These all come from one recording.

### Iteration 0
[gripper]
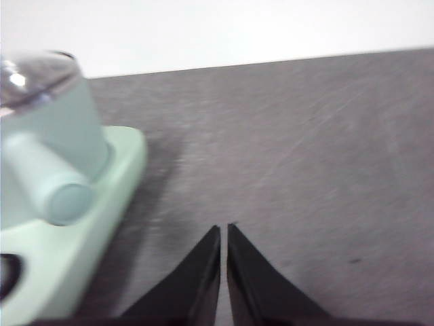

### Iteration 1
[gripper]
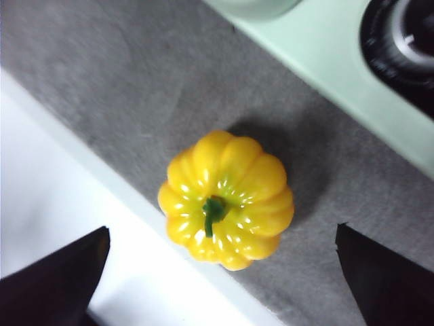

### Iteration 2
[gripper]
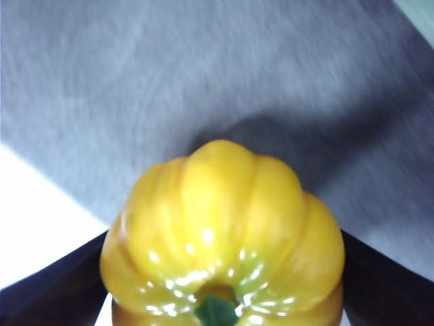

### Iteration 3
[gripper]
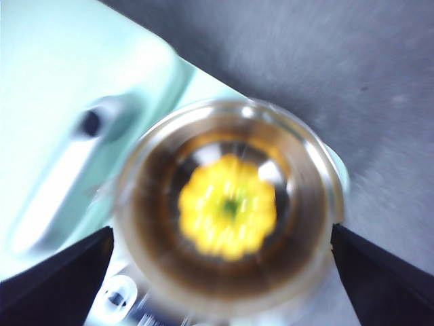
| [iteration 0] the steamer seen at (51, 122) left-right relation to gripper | Left |
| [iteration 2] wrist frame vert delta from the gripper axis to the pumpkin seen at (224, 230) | Up 2.6 cm |
